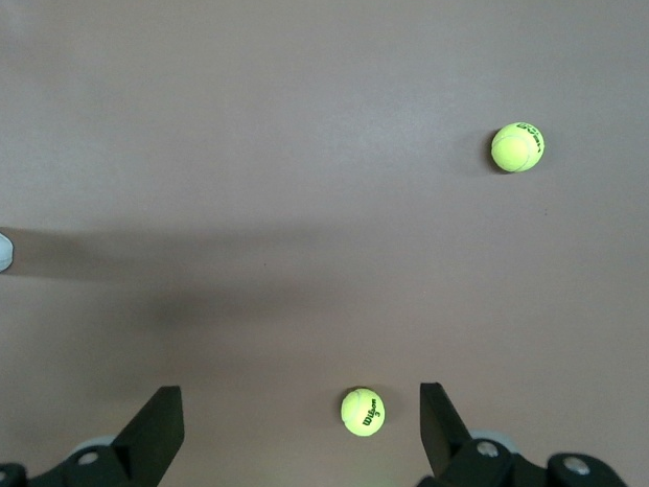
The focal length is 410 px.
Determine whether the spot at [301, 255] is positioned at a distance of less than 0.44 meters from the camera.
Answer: Nope
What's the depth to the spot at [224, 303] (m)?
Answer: 0.636
